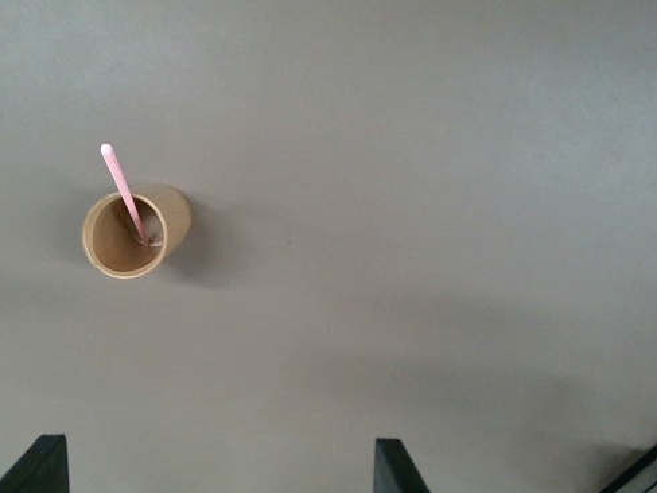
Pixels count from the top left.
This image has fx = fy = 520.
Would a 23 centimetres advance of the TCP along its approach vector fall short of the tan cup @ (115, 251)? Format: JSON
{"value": true}
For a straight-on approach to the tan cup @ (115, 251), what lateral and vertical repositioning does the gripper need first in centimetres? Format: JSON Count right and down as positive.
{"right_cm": -12.8, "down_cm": -2.9}
